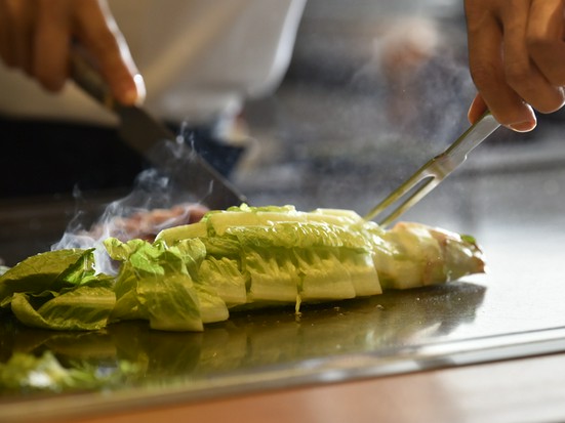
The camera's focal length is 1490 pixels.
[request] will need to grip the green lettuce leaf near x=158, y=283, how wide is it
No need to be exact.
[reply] roughly 6 centimeters
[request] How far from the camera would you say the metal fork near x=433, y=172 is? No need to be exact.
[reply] roughly 89 centimeters
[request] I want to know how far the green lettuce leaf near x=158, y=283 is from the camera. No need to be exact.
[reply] roughly 79 centimeters
